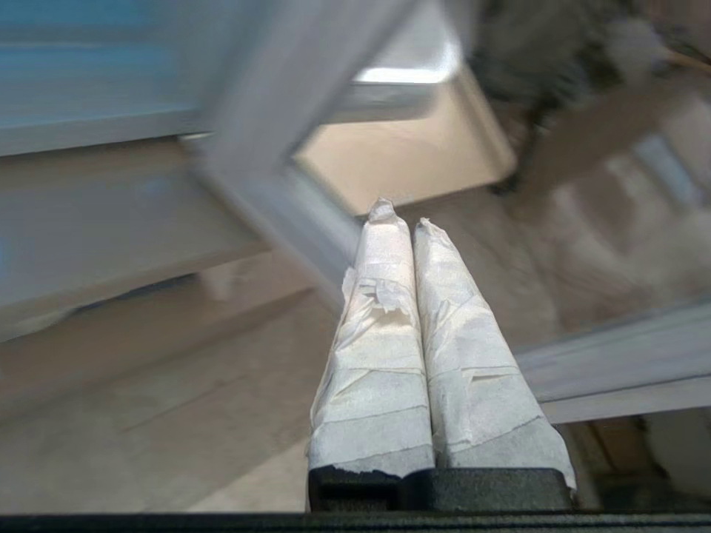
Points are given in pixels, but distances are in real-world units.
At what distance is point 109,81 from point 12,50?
6.0cm

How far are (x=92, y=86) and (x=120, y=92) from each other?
0.019 meters

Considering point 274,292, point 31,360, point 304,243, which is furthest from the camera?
point 274,292

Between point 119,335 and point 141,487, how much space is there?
19.34 inches

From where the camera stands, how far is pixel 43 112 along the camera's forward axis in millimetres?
337

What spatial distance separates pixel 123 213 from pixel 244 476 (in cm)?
102.2

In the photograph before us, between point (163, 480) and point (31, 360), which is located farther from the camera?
point (163, 480)

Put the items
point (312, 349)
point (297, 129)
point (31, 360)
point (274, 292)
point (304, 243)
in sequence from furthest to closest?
point (312, 349) → point (274, 292) → point (31, 360) → point (304, 243) → point (297, 129)

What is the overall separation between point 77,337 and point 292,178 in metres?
0.574

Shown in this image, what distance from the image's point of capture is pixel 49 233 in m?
0.361

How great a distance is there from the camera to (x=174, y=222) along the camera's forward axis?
41.6cm

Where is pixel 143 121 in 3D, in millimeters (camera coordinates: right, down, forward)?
(-169, -115, 387)

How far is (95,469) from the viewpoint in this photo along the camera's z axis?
3.487 ft

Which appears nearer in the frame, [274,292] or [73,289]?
[73,289]

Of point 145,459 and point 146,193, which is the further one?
point 145,459

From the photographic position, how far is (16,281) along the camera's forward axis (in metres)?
0.340

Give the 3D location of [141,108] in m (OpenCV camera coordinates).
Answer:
(-0.166, -0.123, 0.378)

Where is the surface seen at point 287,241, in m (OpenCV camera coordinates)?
(-0.061, -0.022, 0.434)

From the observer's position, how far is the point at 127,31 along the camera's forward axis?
387mm

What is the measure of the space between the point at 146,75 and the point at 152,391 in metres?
0.957

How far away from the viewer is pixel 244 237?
1.473 ft

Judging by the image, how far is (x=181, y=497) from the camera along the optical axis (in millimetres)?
1138

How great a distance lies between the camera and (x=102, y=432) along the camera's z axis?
1.088 m
